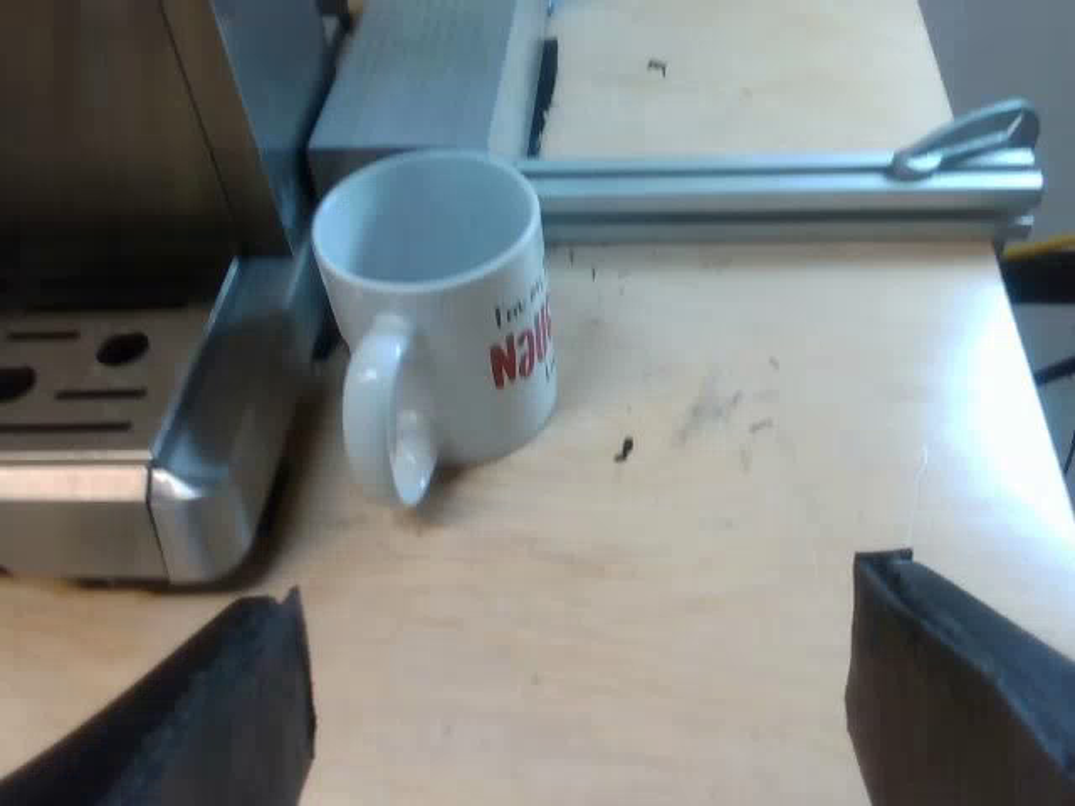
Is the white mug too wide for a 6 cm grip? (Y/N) Y
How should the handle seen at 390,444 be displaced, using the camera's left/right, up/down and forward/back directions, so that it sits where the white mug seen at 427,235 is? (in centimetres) 0.4 cm right, 8.2 cm up, 6.7 cm forward
